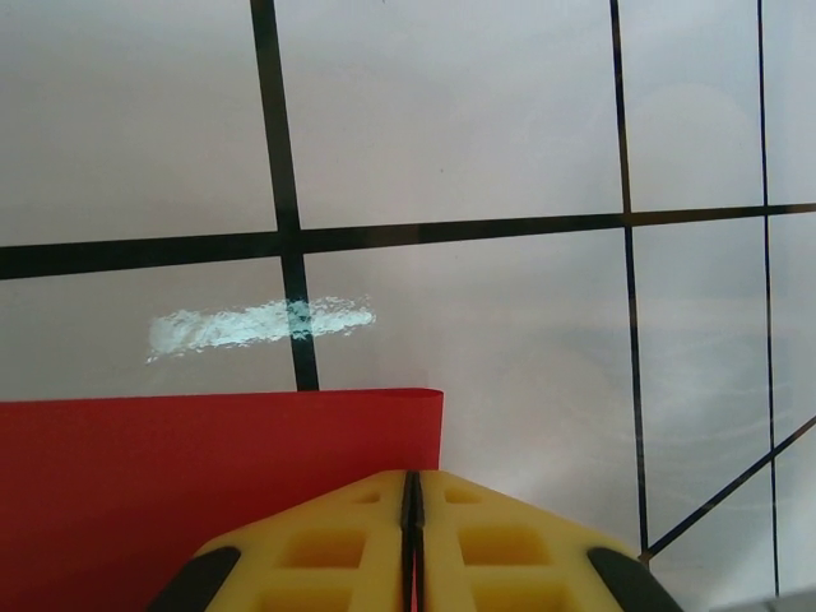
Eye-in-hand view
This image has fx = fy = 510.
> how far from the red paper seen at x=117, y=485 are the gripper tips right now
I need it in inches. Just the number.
1.9
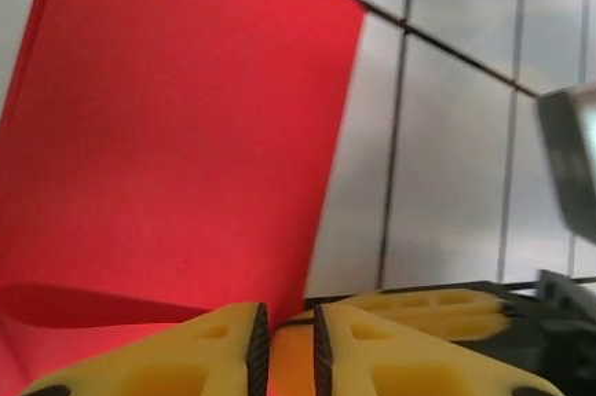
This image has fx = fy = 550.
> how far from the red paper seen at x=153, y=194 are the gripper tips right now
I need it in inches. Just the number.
2.0
